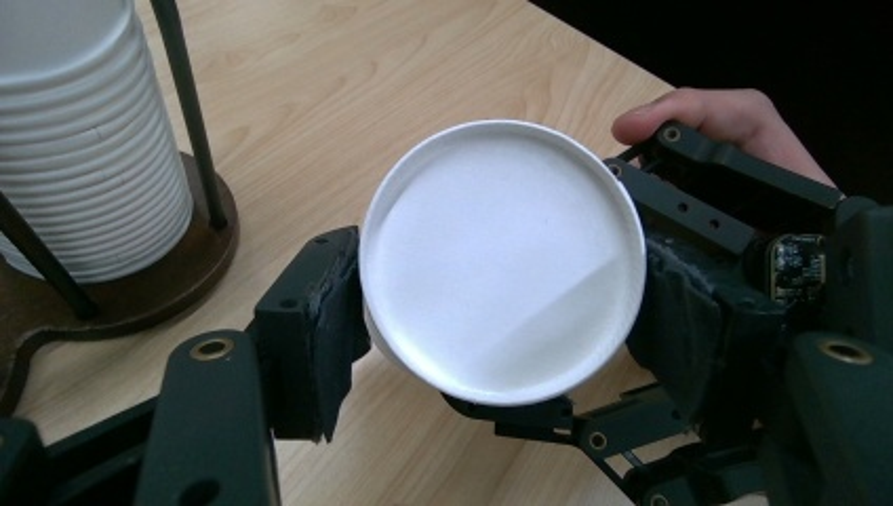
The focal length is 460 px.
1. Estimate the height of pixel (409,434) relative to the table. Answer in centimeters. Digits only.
0.0
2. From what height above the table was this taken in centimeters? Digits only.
20.5
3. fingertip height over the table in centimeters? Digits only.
11.3
